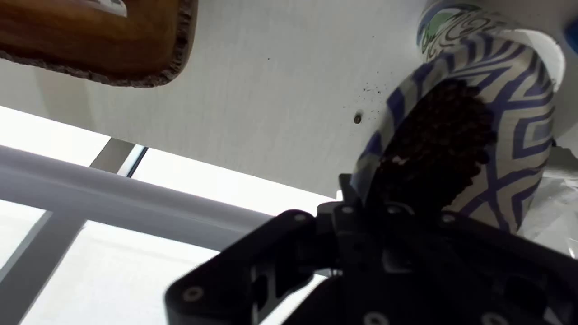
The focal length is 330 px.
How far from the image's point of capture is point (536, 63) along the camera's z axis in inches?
6.25

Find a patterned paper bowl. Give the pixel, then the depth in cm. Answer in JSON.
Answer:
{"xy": [521, 112], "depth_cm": 17.9}

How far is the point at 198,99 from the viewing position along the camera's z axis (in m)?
0.395

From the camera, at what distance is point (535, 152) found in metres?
0.184

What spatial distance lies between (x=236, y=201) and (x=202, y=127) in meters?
0.191

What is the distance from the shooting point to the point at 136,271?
462mm

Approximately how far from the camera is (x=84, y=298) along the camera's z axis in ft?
1.368

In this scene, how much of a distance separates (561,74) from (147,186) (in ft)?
1.758

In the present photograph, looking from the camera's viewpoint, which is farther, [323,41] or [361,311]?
[323,41]

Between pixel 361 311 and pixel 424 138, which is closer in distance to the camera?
pixel 361 311

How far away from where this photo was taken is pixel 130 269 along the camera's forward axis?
0.462m

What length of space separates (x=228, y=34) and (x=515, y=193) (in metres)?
0.286

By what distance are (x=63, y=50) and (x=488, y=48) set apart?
35.7 centimetres

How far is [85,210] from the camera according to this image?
488 mm

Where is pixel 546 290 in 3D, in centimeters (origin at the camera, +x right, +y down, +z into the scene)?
(7.3, 3.6, 9.5)

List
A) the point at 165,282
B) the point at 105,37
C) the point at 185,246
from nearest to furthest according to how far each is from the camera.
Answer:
the point at 105,37
the point at 165,282
the point at 185,246

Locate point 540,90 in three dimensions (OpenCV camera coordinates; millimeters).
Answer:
(126, -37, 168)

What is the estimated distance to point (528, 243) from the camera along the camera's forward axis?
106mm
